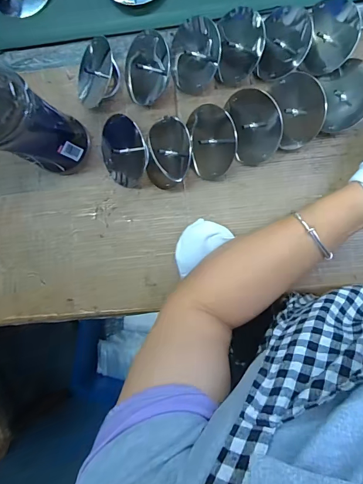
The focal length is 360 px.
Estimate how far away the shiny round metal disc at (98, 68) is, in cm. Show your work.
Endpoints: (101, 36), (96, 108)
Physical span ≈ 8.8 cm
Apparent span = √((101 − 96)² + (108 − 36)²) = 72 px
Depth = focal length × physical span / apparent span = 360 × 8.8 / 72 = 44.0 cm
